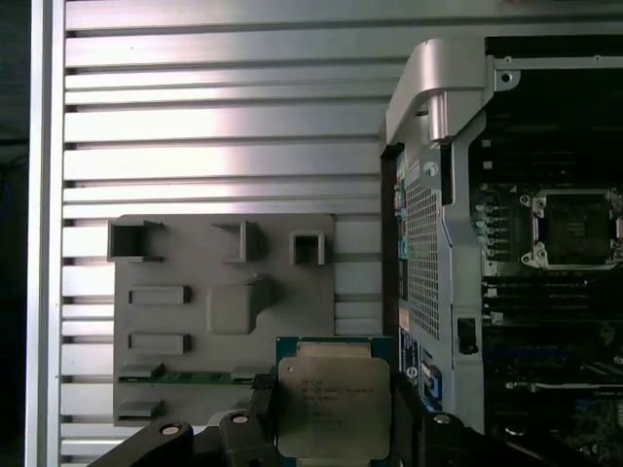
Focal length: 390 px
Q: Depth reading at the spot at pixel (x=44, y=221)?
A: 398 millimetres.
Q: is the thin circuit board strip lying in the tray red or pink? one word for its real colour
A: green
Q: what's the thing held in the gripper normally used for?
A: it's a processor, used to run a computer's calculations and instructions.
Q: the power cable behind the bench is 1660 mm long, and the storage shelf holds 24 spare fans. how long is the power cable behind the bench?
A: the power cable is 1660 mm long.
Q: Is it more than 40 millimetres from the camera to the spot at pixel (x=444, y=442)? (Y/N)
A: Y.
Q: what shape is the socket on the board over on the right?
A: roughly a rectangle
